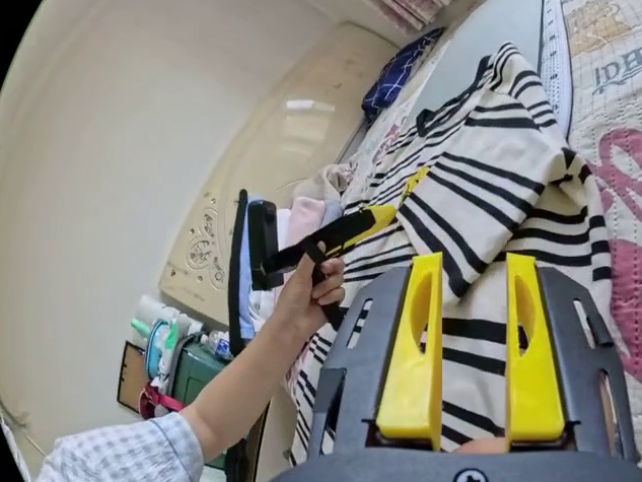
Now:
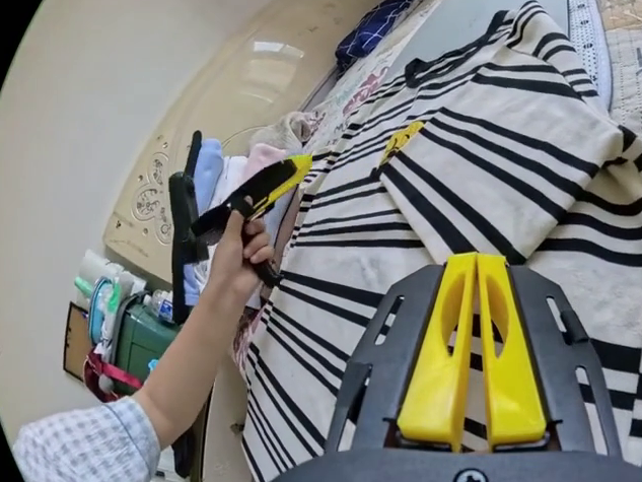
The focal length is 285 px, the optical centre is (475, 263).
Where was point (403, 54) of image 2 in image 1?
[417, 103]
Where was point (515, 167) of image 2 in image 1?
[489, 195]
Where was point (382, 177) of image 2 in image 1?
[400, 216]
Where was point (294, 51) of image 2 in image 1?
[325, 106]
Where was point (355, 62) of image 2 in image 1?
[380, 113]
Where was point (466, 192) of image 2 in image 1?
[455, 223]
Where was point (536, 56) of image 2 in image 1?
[510, 95]
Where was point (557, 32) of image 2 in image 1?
[527, 70]
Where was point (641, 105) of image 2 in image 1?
[593, 123]
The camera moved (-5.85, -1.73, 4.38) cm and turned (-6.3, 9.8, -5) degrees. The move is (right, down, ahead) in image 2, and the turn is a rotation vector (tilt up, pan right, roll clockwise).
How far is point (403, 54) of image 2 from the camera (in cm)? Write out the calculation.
Match in image 1: (417, 103)
Lens distortion: too large to triangulate
Estimated depth: about 66.4 cm
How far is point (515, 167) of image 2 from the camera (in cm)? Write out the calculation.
Match in image 1: (489, 195)
Lens distortion: small
Corrected for the turn = (489, 195) rotated by (6.3, -9.8, 5) degrees = (447, 160)
Shift in x = 447 - 515 = -68 px
Pixels from centre = 447 - 475 = -28 px
Depth = (focal length * move right - pixels from centre * move ahead) / shift = (285 * (-5.85) - (-28) * 4.38) / (-68) = (-1667.25 - (-122.64)) / (-68) = -1544.61 / (-68) = 22.7 cm
